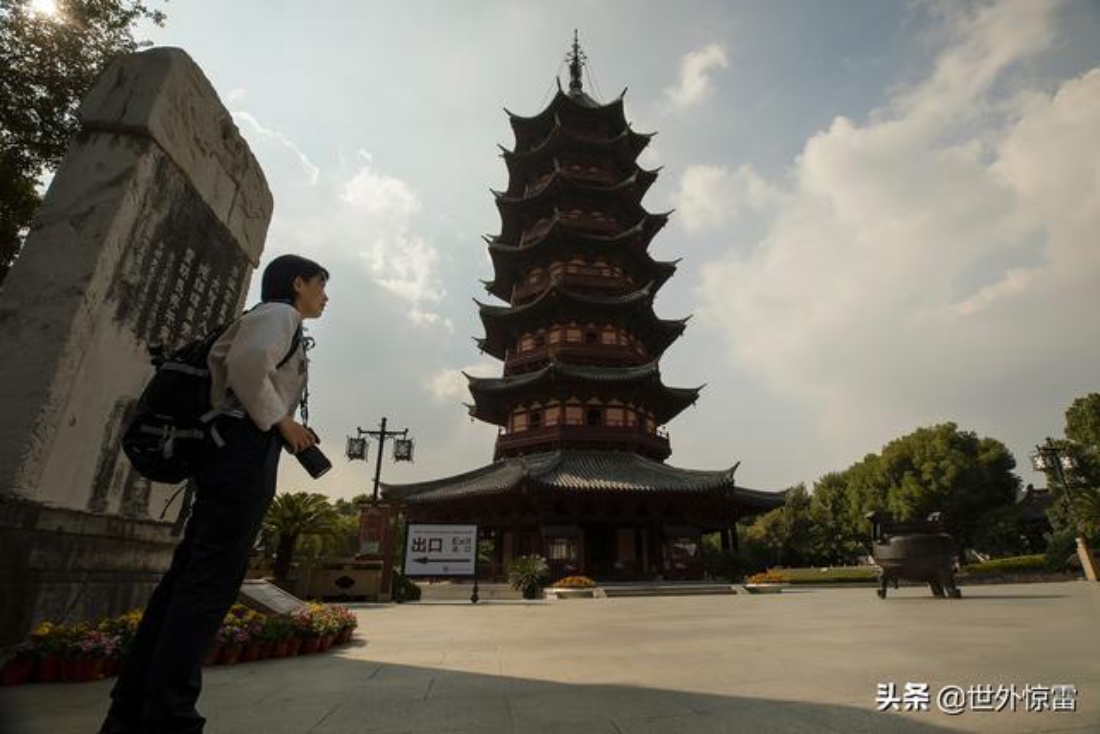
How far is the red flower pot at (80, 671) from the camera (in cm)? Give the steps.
Edge pixels: (60, 670), (105, 669)
True span ≈ 28.8 cm
Span in the image = √((105 - 60)² + (670 - 669)²) = 45 px
Focal length ≈ 530 px
Depth = focal length × true span / span in the image = 530 × 28.8 / 45 = 339.2 cm
